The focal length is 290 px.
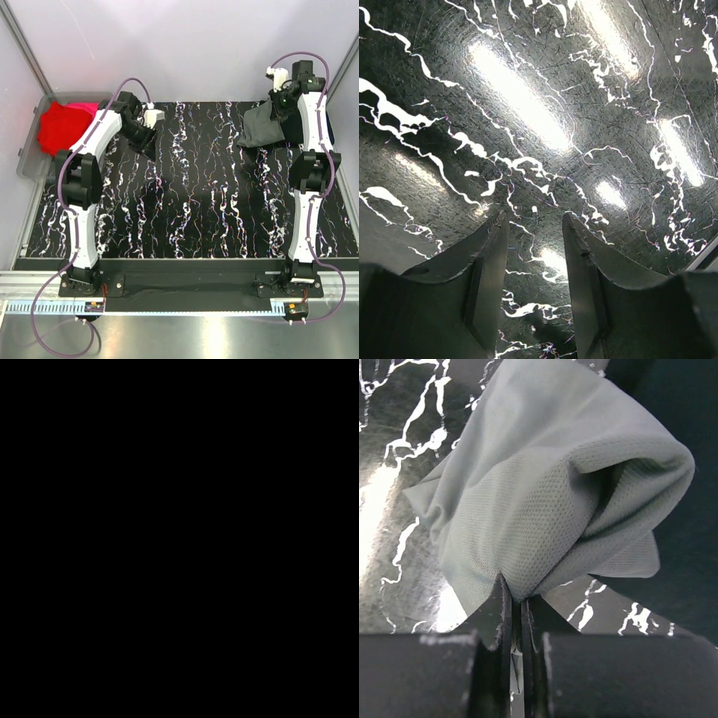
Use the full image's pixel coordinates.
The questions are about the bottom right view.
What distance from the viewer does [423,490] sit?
25.9 centimetres

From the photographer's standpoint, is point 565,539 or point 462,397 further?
point 462,397

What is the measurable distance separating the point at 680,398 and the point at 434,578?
0.27 m

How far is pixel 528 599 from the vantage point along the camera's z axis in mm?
107

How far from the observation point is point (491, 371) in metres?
0.25

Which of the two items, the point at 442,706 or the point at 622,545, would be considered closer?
the point at 442,706

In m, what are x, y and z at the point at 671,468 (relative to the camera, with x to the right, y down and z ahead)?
(0.055, -0.029, 0.125)

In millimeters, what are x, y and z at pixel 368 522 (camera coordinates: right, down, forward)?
(-165, -16, 273)

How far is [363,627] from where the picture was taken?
0.30 meters

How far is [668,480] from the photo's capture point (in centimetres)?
12.6

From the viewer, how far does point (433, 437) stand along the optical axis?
0.853 feet

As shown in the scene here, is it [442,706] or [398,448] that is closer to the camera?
[442,706]

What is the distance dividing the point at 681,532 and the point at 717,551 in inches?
1.54

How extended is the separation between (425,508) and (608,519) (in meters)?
0.18

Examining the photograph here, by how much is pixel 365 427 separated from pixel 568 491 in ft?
0.78

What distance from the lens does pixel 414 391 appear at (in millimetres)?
251

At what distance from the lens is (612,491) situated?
127 millimetres
